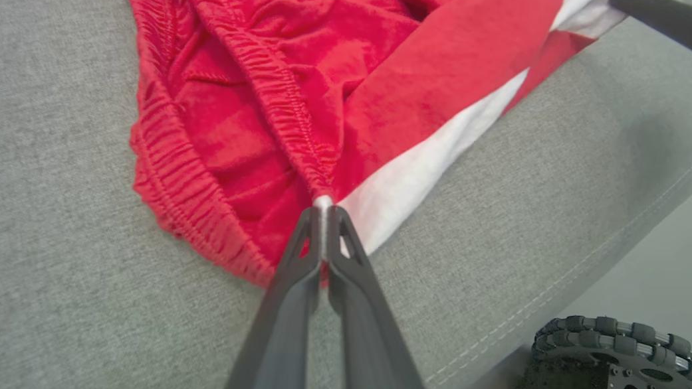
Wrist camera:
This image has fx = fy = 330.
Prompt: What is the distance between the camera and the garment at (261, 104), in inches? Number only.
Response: 5.1

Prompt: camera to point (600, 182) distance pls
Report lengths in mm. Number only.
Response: 199

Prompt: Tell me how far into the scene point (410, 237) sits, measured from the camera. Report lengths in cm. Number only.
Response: 14.2

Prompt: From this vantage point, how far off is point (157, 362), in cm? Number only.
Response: 9.7

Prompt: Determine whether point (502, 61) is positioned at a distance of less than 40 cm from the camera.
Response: yes

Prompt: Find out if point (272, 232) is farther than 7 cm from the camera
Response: yes

